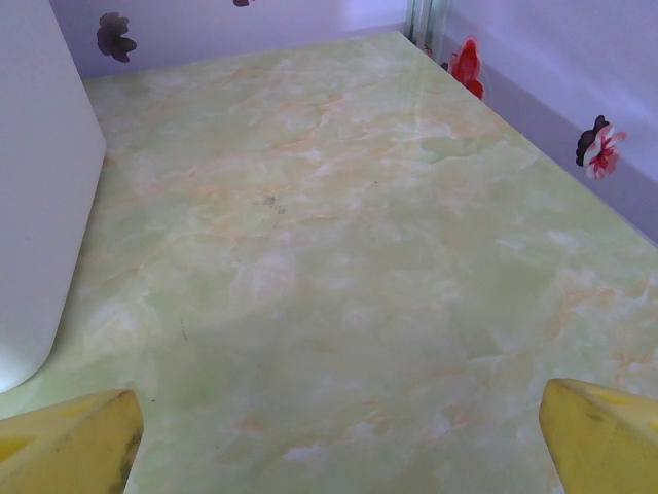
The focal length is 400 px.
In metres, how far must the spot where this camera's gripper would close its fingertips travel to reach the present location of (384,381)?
0.081

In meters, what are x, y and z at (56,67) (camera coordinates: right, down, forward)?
(-0.146, -0.095, 0.210)

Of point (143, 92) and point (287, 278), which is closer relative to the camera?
point (287, 278)

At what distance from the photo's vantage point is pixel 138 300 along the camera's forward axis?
7.78 inches

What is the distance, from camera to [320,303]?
7.67 inches

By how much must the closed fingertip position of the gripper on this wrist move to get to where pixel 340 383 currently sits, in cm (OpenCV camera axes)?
(0.2, 2.0, 7.5)

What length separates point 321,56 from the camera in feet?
1.272

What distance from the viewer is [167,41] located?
0.383 metres

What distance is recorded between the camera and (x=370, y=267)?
210 millimetres

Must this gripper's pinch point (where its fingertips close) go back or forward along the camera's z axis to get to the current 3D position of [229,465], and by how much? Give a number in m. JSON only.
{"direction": "forward", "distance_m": 0.054}

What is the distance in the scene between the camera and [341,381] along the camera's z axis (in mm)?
169

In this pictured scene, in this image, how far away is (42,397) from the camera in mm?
165

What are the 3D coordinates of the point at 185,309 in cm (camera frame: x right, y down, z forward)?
(-7.1, 3.0, 19.3)

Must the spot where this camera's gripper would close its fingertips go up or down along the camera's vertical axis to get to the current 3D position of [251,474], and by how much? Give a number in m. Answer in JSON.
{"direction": "down", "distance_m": 0.046}

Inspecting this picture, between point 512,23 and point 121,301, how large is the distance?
15.04 inches

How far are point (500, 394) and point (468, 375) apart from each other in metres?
0.014

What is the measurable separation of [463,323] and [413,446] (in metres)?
0.061

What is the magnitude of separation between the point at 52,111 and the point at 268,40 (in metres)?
0.271

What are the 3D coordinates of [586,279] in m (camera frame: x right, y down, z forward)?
(0.130, 0.016, 0.203)

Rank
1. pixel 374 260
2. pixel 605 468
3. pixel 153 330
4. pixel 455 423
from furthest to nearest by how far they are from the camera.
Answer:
pixel 374 260, pixel 153 330, pixel 455 423, pixel 605 468

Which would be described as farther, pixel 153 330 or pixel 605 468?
pixel 153 330

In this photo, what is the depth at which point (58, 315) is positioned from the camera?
0.593 feet

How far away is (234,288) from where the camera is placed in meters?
0.201

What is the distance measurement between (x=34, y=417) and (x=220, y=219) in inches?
6.55

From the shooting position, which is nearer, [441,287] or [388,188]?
[441,287]

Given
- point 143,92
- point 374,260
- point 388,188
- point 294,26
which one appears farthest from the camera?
point 294,26

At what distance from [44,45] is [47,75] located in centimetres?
1.5
